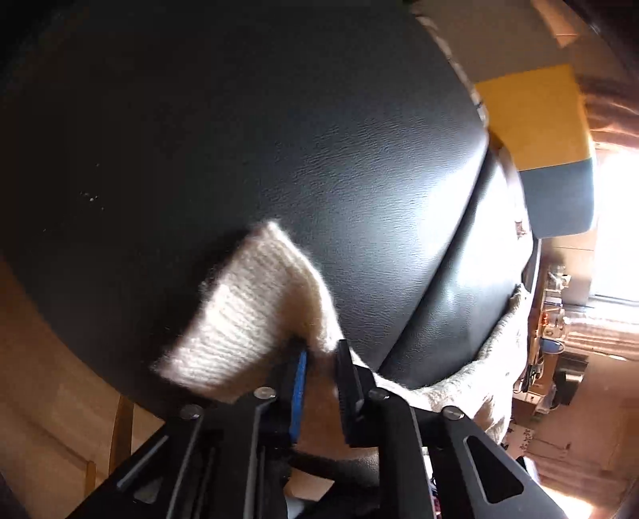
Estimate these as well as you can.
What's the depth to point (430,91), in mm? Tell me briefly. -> Estimated at 201 mm.
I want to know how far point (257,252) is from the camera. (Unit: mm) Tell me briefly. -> Depth: 112 mm.
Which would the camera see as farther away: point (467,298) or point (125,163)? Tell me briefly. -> Probably point (467,298).
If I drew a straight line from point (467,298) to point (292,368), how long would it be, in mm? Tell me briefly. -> I get 253 mm.
